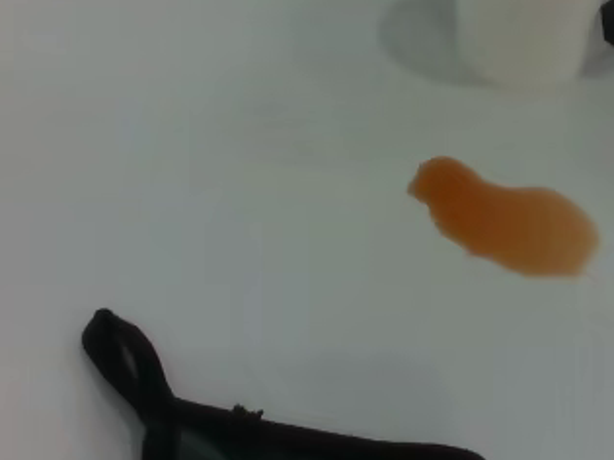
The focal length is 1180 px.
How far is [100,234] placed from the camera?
400 millimetres

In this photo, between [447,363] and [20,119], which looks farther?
[20,119]

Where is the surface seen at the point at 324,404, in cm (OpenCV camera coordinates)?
(0.5, 5.2, 35.3)

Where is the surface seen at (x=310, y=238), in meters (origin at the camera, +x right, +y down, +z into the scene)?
(0.001, 0.003, 0.403)

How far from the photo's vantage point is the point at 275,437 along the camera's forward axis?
334 millimetres

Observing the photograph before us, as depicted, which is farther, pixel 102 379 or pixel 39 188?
pixel 39 188

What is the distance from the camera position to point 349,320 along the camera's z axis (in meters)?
0.38

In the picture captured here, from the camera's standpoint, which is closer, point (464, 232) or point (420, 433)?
point (420, 433)

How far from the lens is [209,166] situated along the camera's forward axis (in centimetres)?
42.8

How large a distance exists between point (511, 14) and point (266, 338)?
0.16 meters

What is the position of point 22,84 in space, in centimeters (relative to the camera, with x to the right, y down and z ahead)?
(-10.8, -5.5, 45.7)

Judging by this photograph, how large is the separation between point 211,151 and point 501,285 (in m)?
0.12

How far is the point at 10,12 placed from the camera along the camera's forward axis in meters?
0.49

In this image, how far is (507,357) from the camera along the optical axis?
368 millimetres

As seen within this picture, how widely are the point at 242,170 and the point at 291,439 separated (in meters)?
0.12

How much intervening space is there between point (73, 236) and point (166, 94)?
0.08 m

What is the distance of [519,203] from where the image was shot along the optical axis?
0.42 m

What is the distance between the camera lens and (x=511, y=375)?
14.33 inches

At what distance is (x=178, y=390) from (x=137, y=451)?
0.02m

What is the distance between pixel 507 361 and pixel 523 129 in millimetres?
116

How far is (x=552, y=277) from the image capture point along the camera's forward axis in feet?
1.29
